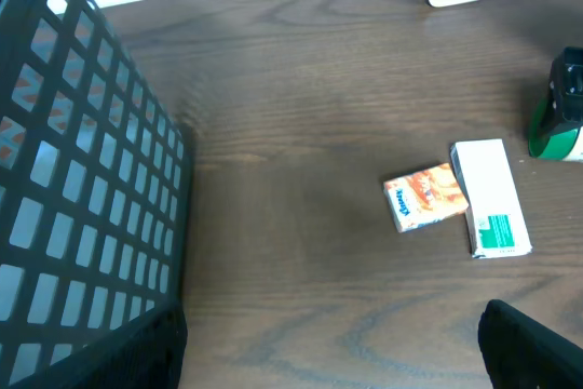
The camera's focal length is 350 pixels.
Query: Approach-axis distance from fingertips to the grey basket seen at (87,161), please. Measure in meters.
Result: I'd say 0.152 m.
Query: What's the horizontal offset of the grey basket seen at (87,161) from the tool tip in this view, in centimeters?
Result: From here, 16.6 cm to the left.
